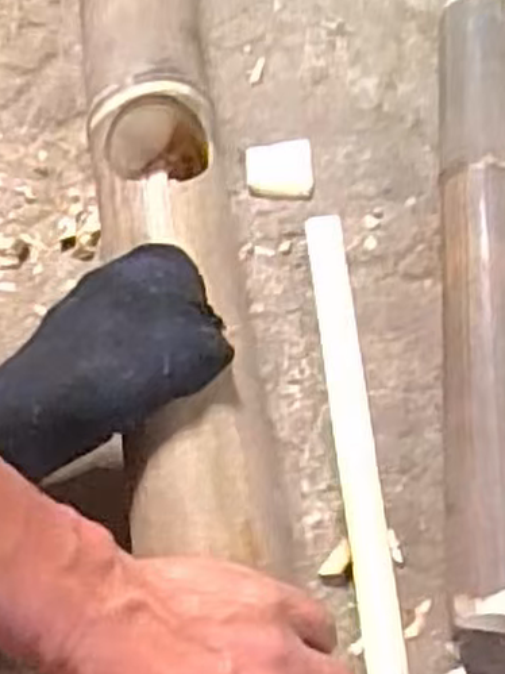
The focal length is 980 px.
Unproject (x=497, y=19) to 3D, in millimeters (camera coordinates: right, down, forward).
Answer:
(165, -214, 658)

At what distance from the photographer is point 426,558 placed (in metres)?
0.56

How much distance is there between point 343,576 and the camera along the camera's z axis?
0.55 m

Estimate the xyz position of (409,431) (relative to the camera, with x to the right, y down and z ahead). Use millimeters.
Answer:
(95, 57, 589)

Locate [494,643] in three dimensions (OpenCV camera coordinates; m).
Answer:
(0.133, 0.168, 0.537)

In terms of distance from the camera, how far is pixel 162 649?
38.9 centimetres

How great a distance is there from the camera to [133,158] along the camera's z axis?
2.000 ft

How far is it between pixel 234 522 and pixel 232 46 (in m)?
0.41

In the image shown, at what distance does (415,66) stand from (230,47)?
137mm

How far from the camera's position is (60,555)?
380mm

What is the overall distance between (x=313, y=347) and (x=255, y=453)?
0.15 metres

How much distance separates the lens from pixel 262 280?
0.64 meters

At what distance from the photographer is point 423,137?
680 millimetres

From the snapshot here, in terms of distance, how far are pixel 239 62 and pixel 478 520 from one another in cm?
38.3

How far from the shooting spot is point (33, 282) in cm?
63.7

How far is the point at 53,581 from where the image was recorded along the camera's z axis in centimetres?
37.5
